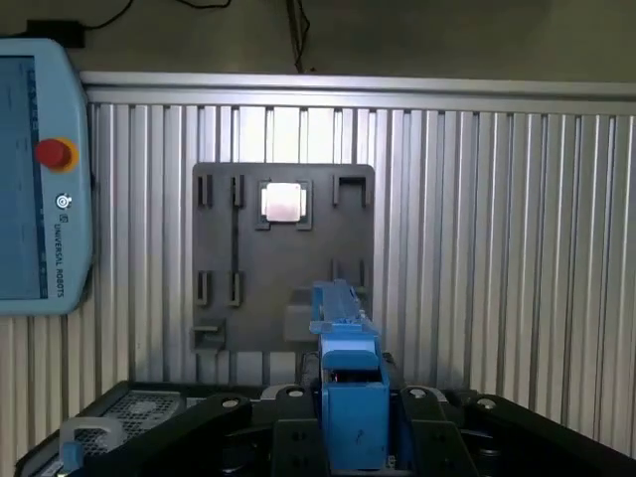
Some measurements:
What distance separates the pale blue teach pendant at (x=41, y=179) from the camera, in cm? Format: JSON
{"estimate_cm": 41.5}
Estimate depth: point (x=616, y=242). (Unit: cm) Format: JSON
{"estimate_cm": 45.5}
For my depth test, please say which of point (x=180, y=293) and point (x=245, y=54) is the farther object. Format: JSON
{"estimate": "point (x=245, y=54)"}
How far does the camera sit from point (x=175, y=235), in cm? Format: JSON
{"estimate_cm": 45.1}
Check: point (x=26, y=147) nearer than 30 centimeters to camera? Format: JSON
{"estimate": false}
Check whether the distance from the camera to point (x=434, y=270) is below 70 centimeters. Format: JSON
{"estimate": true}
